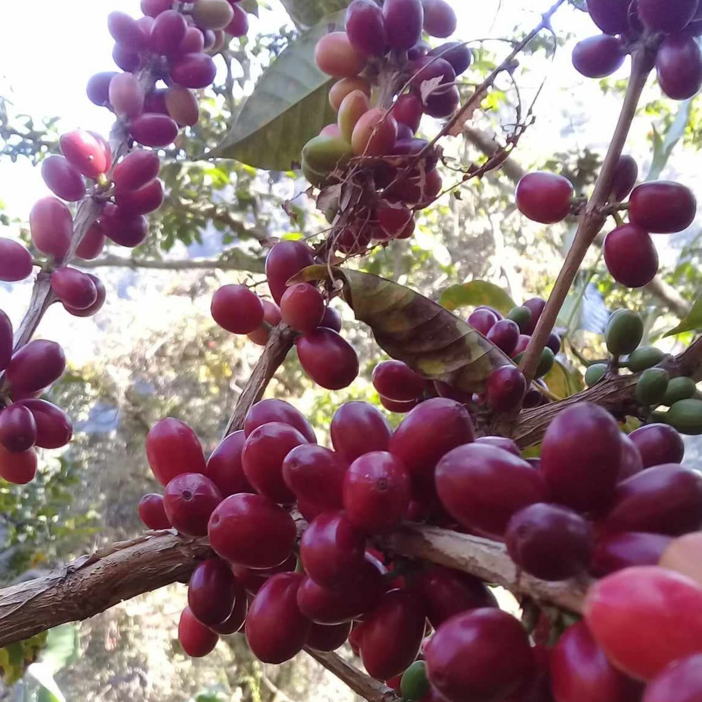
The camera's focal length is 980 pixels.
Relative to the camera, the green leaf at column 417, row 328 sits at a depth of 21.6 centimeters.
Between the coffee cherry at column 486, row 486 and the fruit stem at column 588, row 215, the greater distance from the camera belongs to the fruit stem.
In the depth comparison of the surface at column 248, row 118 and the green coffee cherry at column 326, row 153, the closer one is the green coffee cherry at column 326, row 153.
The cluster of coffee cherries at column 627, row 236 lies at roughly 22.0 centimeters from the camera.
For the surface at column 608, row 176 versus the surface at column 439, row 441, closer to the camera is the surface at column 439, row 441.
Looking through the camera, the surface at column 185, row 567 is about 20.2 centimeters away.
